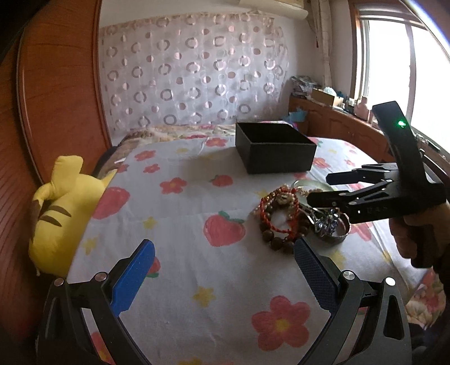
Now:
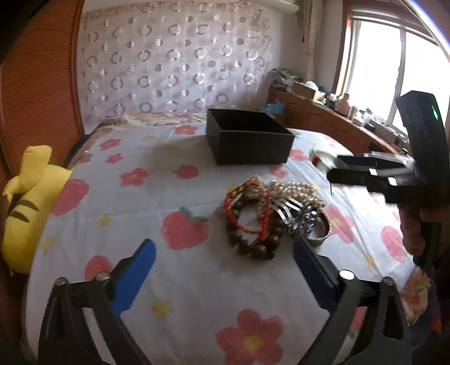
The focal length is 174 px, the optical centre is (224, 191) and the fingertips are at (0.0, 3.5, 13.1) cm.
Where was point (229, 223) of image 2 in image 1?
[262, 224]
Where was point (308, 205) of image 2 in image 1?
[331, 208]
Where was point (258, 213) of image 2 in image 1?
[288, 215]
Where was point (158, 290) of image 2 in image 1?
[201, 281]
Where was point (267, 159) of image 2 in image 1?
[293, 167]
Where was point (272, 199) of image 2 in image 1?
[300, 203]
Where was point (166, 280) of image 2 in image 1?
[208, 272]
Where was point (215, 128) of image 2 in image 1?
[245, 141]
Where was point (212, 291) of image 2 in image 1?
[248, 281]
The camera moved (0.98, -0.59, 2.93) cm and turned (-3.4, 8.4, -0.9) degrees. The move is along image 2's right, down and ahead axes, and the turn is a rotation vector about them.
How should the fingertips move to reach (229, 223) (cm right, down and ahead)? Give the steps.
Match in image 1: (262, 224)
Lens distortion: too large to triangulate
Estimated depth ~ 17.0 cm
Right of the camera = (x - centre x) * depth / focal length = (229 - 224) * 17.0 / 174 = 0.5 cm
Down from the camera = (y - centre y) * depth / focal length = (223 - 191) * 17.0 / 174 = 3.1 cm
From the fingertips = (right, down, depth) - fingertips = (0.5, 3.1, 17.0) - (0.0, 3.5, 13.1) = (0.5, -0.4, 3.9) cm
If I closed now, would that point be between the fingertips? no
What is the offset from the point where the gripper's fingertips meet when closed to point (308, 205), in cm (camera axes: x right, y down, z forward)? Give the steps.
Match in image 1: (331, 208)
Lens distortion: too large to triangulate
Estimated depth ~ 18.9 cm
Right of the camera ~ 10.0 cm
Down from the camera ~ 1.8 cm
From the fingertips = (right, down, depth) - fingertips = (10.0, 1.8, 18.9) - (0.0, 3.5, 13.1) = (10.0, -1.7, 5.8) cm
If I closed now, would that point be between the fingertips? no
